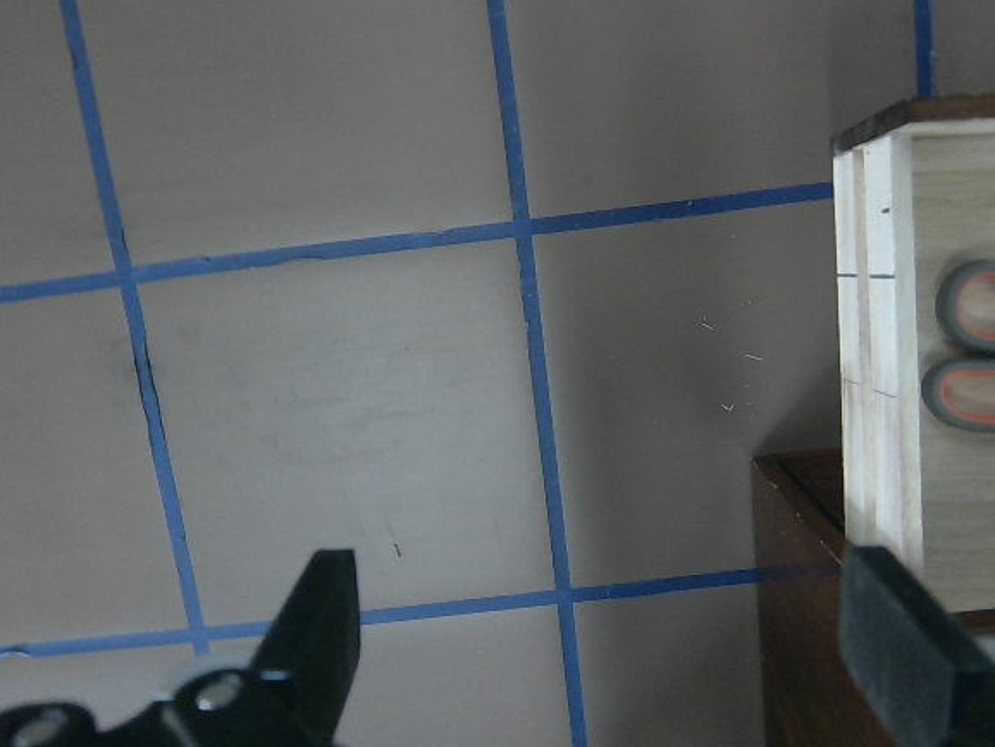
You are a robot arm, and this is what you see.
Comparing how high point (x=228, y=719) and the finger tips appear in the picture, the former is lower.
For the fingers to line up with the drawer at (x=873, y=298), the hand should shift 13.7 centimetres right.
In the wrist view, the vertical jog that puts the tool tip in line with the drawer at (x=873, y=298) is 5.4 centimetres up.
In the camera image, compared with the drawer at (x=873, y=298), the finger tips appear lower.
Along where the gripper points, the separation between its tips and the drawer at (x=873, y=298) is 19.5 centimetres.
